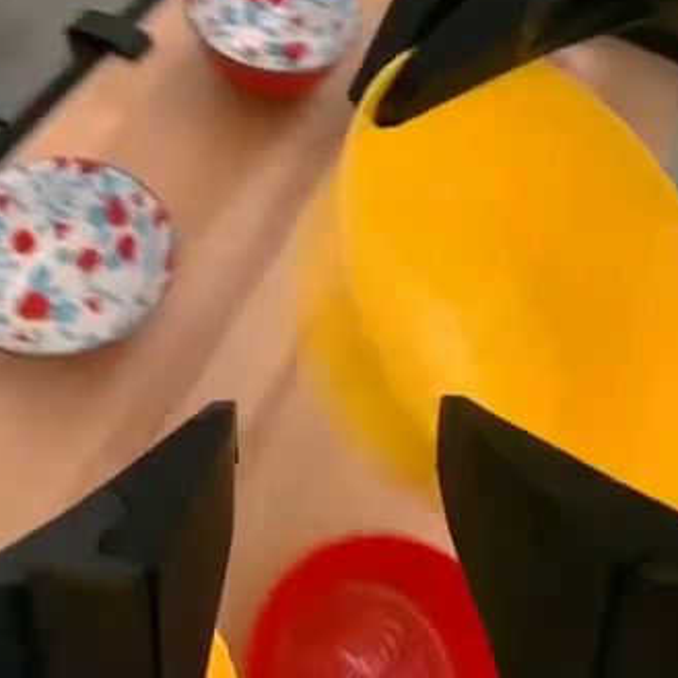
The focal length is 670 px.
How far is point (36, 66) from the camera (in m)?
1.691
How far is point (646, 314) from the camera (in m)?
0.200
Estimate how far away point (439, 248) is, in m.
0.204
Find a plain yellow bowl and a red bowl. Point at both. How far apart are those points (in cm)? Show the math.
Plain yellow bowl: pixel (526, 293), depth: about 21.2 cm
Red bowl: pixel (270, 1), depth: about 48.3 cm
Difference across the image: about 23.5 cm
Depth difference = 48.3 - 21.2 = 27.1 cm
Distance = sqrt(difference across the image^2 + depth difference^2) = sqrt(23.5^2 + 27.1^2) = 35.9 cm
